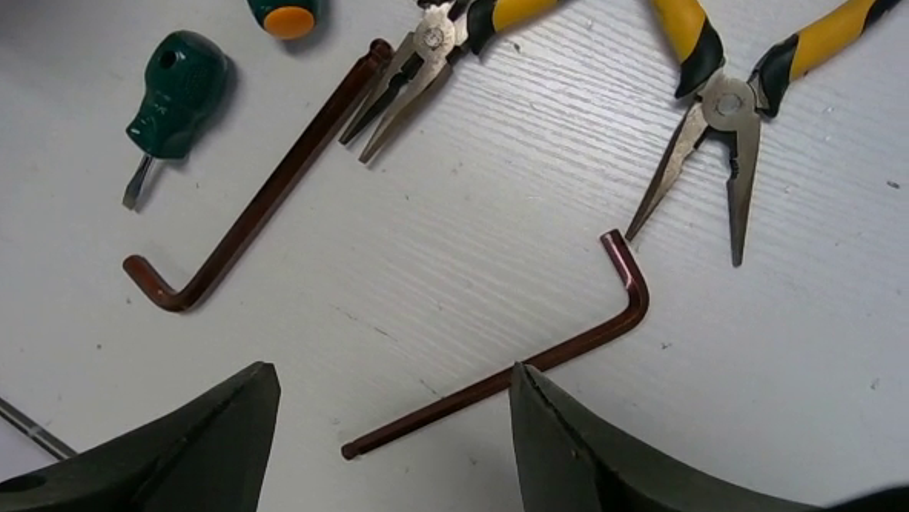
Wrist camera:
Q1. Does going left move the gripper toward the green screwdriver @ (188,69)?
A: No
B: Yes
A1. B

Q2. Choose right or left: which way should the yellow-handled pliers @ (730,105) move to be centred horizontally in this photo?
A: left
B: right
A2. A

